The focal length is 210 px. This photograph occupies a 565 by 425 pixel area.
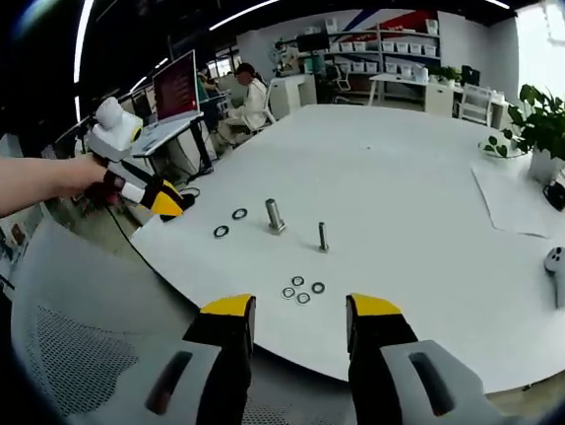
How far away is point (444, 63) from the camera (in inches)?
108.50

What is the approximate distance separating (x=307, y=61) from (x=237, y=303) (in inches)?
181.33

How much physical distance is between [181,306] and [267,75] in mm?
6021

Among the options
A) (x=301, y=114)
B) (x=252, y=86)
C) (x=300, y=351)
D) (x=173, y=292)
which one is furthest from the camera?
(x=252, y=86)

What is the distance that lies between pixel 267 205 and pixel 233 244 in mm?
106

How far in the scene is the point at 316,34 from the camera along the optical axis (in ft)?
9.471

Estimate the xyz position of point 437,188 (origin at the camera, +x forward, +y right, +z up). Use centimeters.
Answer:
(38.3, 36.1, 5.2)

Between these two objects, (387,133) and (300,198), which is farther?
(387,133)

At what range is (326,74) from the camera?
3669mm

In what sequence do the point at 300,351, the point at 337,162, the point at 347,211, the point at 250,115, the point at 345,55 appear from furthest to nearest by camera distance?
the point at 345,55
the point at 250,115
the point at 337,162
the point at 347,211
the point at 300,351

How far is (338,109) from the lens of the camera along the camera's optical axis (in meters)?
0.982

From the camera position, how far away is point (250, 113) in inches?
84.81

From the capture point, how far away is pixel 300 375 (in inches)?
7.73

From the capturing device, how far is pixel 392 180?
43.8cm

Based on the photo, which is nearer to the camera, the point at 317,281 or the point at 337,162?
the point at 317,281

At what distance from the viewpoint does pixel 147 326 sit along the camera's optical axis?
10.83 inches

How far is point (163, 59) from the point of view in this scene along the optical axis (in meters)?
3.577

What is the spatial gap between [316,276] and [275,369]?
0.152 meters

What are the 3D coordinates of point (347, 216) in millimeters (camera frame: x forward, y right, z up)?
(385, 125, -8)

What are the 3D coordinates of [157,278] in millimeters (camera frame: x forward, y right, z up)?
(359, -259, -138)

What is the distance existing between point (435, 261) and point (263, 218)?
0.339 metres

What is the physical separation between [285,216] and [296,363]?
0.920 ft
